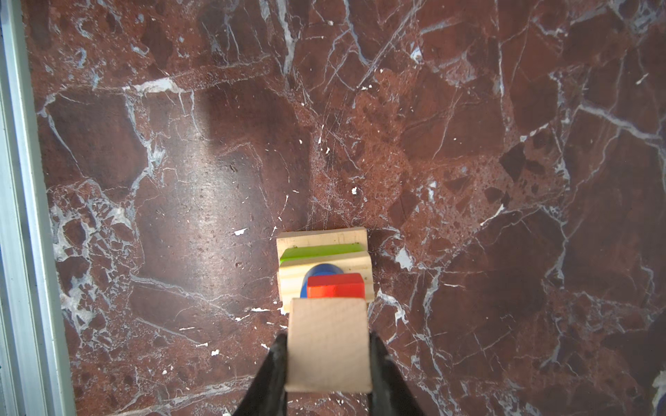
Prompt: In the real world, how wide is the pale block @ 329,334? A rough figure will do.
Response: around 3 centimetres

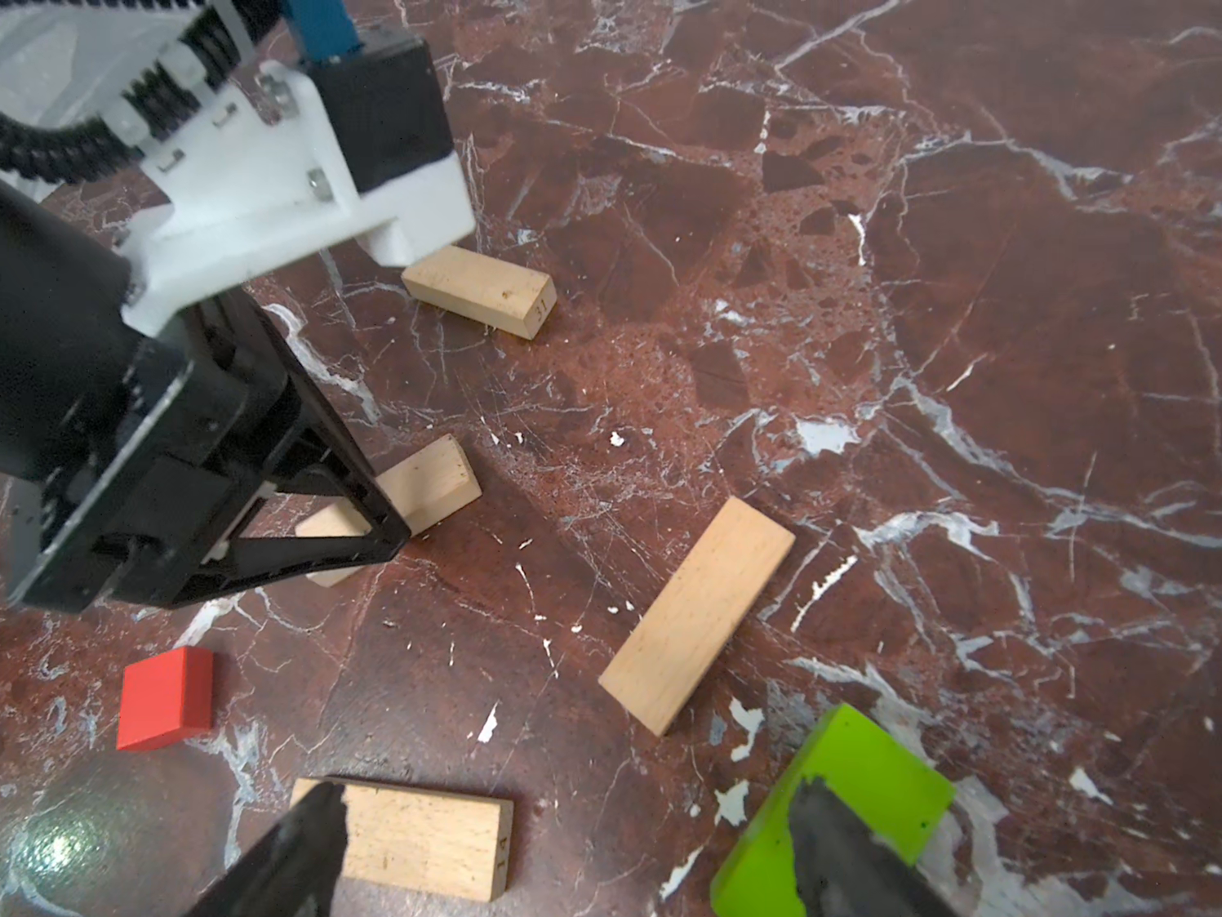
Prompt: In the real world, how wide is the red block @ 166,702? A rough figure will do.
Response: around 3 centimetres

